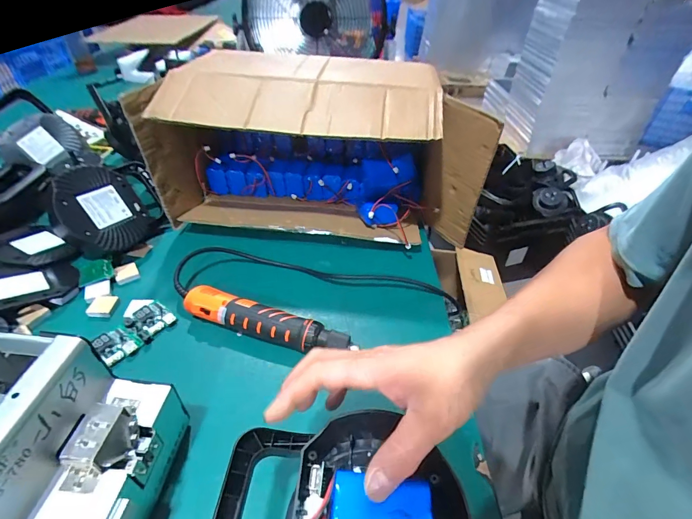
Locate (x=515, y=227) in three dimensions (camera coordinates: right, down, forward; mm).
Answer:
(650, -122, 1338)

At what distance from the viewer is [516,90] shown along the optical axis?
7.516 ft

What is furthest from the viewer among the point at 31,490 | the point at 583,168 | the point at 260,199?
the point at 583,168

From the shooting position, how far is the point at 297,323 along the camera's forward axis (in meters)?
0.442

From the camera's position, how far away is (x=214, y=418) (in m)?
0.391

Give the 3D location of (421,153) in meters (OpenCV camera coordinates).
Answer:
(0.133, -0.187, 0.613)

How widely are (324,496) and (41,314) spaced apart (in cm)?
48.8

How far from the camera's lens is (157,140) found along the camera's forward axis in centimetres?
54.1

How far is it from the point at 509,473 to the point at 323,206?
52.3 centimetres

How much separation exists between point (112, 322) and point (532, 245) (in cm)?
152.2

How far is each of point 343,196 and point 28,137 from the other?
652 mm

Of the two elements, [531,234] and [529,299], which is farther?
[531,234]

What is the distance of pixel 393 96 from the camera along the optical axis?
1.653 ft

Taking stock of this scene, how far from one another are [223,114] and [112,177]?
20.6 cm

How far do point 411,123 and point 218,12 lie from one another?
1.684 metres

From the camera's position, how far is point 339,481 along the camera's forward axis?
0.239 metres

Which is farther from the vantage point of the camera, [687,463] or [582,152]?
[582,152]

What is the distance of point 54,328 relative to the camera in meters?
0.477

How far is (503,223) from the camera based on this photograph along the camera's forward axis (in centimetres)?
137.3

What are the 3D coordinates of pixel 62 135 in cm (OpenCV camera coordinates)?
(-59.5, -26.1, 73.0)

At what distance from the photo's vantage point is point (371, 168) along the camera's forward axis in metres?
0.634

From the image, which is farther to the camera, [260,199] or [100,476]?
[260,199]

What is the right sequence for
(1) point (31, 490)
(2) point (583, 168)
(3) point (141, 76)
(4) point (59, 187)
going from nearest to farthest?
(1) point (31, 490), (4) point (59, 187), (3) point (141, 76), (2) point (583, 168)
